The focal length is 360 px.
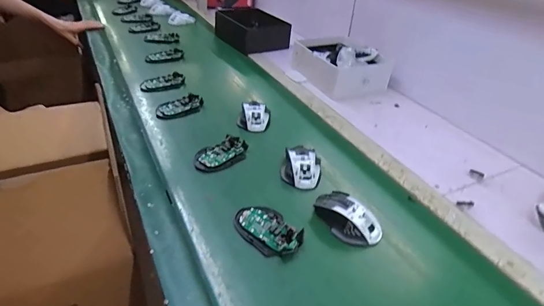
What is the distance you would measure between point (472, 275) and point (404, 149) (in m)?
0.312

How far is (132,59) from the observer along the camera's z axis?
3.547 ft

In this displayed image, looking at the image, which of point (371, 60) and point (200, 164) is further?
point (371, 60)

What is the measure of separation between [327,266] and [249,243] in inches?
4.91

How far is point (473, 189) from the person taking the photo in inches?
26.68

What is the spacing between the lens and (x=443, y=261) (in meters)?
0.551

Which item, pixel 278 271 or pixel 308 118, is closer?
pixel 278 271

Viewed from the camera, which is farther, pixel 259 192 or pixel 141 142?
pixel 141 142

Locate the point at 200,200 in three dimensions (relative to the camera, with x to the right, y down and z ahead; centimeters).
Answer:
(-12.1, 8.0, 60.9)

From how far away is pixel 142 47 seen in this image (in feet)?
3.844

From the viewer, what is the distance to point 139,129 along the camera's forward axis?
0.775 m

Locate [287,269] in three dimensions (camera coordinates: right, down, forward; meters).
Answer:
(0.023, 0.172, 0.528)

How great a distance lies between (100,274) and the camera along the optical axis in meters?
0.690

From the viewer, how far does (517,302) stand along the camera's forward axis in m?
0.502

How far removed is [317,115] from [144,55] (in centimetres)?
60.3

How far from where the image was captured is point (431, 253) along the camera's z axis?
556mm

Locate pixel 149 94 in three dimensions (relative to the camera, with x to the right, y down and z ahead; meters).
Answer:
(-0.311, -0.148, 0.906)

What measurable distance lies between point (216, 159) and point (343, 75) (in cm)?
44.1

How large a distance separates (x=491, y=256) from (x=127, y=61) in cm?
101.4

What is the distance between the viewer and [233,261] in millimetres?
510

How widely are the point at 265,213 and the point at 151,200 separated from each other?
18.9 cm

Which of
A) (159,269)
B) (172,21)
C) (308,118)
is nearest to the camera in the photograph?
(159,269)

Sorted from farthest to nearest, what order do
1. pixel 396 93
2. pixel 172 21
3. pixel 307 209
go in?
pixel 172 21, pixel 396 93, pixel 307 209
